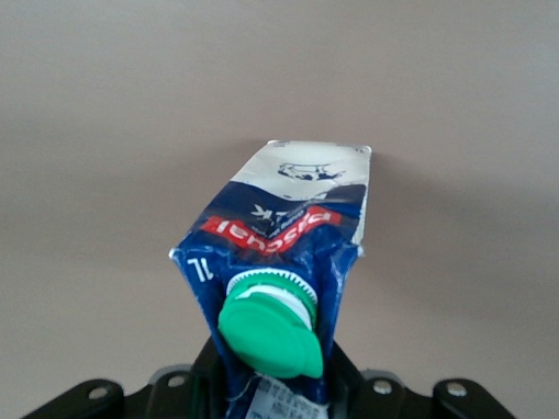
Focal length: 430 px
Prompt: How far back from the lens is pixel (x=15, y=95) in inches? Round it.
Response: 14

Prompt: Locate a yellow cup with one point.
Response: Not in the image.

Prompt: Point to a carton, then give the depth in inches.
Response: (x=282, y=239), 6 inches

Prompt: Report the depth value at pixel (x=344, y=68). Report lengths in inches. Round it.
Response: 13

